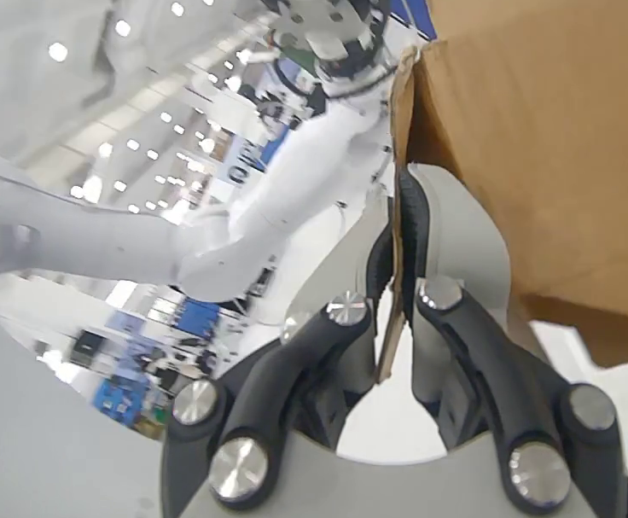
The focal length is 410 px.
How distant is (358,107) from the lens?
0.391m

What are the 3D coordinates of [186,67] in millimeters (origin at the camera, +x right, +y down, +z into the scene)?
(-1969, -2958, 6365)

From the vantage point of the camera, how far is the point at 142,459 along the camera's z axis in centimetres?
39.3

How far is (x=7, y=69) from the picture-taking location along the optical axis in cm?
478.7

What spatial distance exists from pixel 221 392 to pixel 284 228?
1.459ft

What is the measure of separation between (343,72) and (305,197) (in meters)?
0.162

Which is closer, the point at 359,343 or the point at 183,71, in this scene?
the point at 359,343

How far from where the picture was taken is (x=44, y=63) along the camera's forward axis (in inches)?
203.70

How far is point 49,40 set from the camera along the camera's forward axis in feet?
16.608

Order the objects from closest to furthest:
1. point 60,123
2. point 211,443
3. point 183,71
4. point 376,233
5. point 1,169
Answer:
1. point 211,443
2. point 376,233
3. point 1,169
4. point 60,123
5. point 183,71

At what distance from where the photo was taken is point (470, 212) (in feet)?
0.310

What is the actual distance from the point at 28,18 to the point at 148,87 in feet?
5.793

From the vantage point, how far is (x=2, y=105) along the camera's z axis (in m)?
4.988

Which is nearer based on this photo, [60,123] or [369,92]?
[369,92]

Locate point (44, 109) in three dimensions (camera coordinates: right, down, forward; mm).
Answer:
(-3483, -1920, 5534)

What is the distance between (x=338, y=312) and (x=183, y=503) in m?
0.041

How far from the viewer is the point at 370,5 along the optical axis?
11.81 inches

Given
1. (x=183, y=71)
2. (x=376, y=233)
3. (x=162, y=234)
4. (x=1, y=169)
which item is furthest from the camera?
(x=183, y=71)

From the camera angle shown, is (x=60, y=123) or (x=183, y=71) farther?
(x=183, y=71)

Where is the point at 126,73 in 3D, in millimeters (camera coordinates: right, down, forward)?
(-2758, -2719, 6140)

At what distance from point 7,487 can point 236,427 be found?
1.108 feet

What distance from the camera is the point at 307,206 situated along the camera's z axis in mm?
495

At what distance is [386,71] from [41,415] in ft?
1.366
